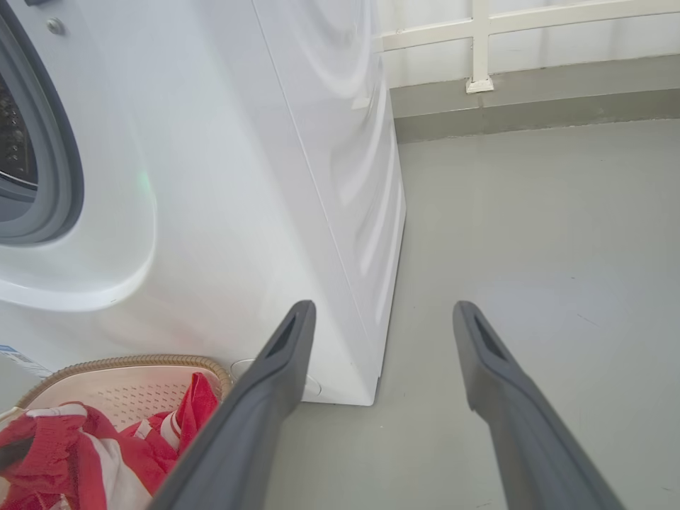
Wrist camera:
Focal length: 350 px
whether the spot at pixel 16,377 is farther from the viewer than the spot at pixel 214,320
Yes.
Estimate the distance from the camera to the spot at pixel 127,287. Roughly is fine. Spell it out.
Three hundred twenty-five millimetres.
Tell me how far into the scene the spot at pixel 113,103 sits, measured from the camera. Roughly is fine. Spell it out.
Two hundred four millimetres.
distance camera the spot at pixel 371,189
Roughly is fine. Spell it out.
Four hundred seven millimetres.
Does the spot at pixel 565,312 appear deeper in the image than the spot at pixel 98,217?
Yes.
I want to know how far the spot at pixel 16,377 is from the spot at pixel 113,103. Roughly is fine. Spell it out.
Six hundred ninety-three millimetres.
